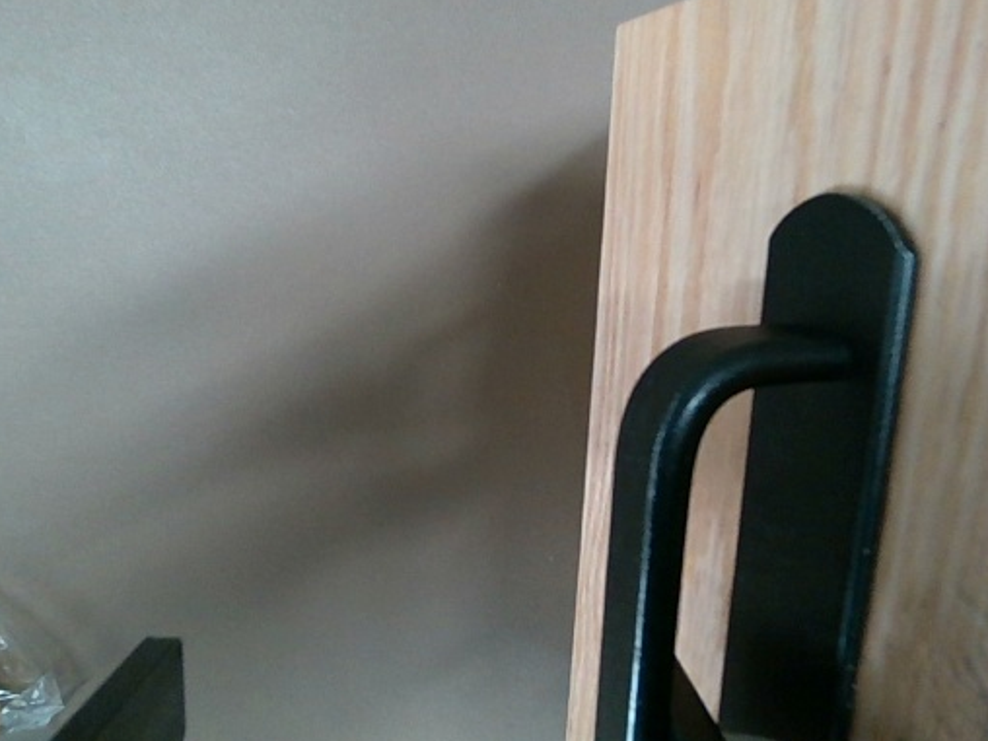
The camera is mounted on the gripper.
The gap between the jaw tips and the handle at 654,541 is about 71 millimetres.
